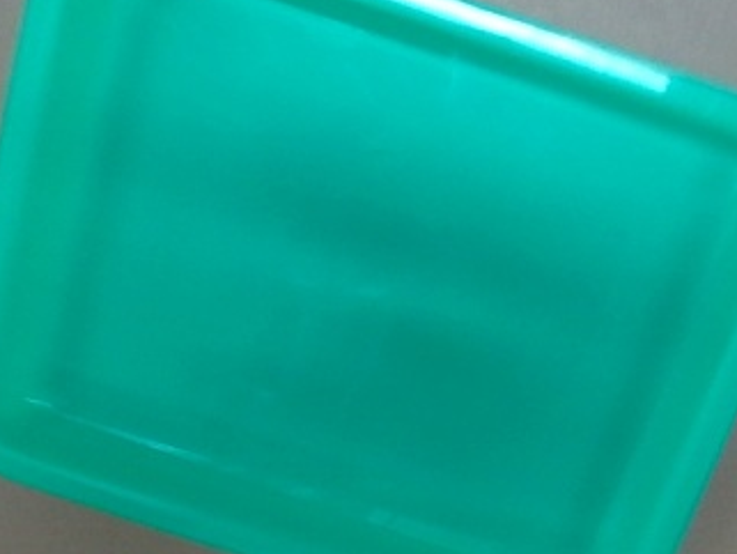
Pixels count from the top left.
The depth at the empty green tray @ (373, 306) is 41.2 cm.
The distance from the camera to the point at (134, 343) is 42.9 cm.
The depth of the point at (233, 47) is 38.8 cm.
The depth of the point at (559, 543) is 43.1 cm.
The depth of the point at (308, 31) is 38.3 cm.
